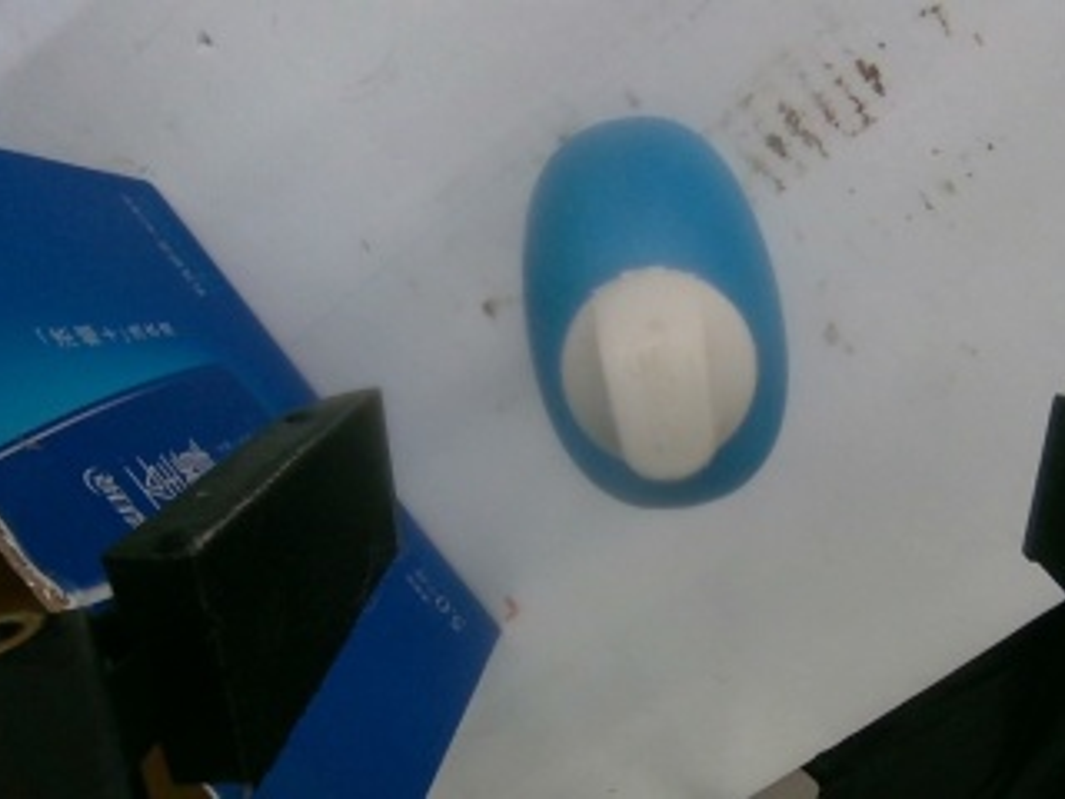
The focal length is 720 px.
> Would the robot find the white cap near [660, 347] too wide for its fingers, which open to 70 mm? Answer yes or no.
No.
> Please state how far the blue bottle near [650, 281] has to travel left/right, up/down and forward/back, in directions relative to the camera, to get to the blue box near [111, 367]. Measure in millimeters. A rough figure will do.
left: 160, down: 10, forward: 96
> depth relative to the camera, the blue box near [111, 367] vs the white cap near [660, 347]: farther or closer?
farther
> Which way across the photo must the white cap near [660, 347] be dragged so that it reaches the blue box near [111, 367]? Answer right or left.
left
